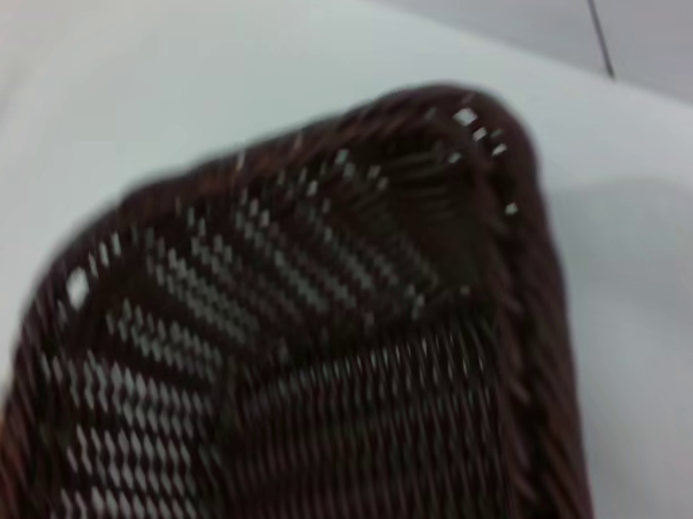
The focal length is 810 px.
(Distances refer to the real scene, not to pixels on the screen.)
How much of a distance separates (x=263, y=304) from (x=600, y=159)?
0.19 metres

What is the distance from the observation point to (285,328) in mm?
428

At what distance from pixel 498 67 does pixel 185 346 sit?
22.8cm

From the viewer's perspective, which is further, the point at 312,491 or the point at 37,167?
the point at 37,167

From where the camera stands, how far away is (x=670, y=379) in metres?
0.38

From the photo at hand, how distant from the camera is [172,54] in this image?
53.2 cm

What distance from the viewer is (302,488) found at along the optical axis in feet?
1.30

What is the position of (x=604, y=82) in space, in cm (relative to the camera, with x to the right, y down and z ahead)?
(13.7, -9.4, 43.6)

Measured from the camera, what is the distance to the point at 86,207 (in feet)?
1.66

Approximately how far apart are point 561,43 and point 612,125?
0.05m

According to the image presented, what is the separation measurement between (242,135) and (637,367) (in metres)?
0.25

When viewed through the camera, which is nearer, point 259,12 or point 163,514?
point 163,514

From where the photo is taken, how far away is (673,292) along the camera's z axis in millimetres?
389

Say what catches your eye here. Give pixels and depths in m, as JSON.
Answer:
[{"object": "basket", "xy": [306, 385], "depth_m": 0.418}]

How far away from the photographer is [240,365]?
0.43 metres

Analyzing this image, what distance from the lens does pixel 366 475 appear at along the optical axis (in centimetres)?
38.7

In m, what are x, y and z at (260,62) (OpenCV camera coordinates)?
(-0.053, -0.121, 0.500)

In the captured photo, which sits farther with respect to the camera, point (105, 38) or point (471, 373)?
point (105, 38)
